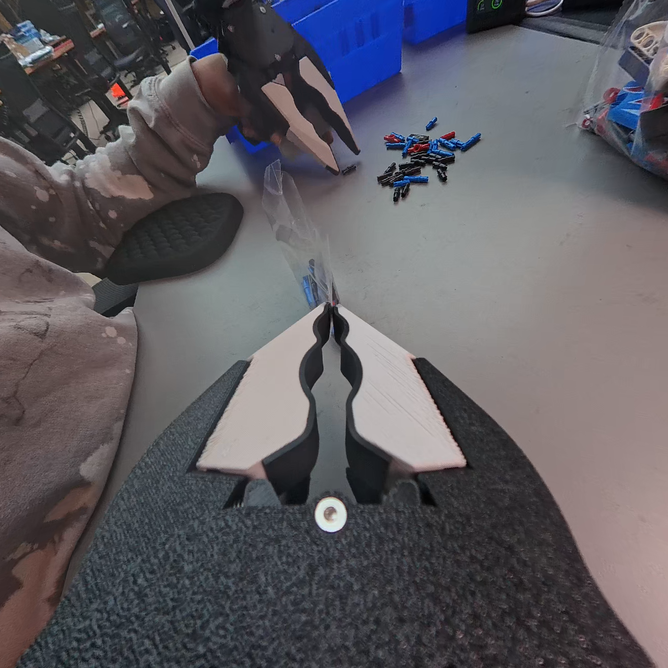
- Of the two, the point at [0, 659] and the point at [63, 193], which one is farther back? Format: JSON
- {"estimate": "point at [63, 193]"}
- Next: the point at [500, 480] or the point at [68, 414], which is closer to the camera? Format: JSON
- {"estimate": "point at [500, 480]"}
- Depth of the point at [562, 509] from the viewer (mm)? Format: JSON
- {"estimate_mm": 125}
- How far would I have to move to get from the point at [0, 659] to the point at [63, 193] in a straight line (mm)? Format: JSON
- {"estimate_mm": 399}
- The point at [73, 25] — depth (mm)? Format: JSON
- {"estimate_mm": 2873}
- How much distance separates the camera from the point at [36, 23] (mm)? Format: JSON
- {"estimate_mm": 2967}
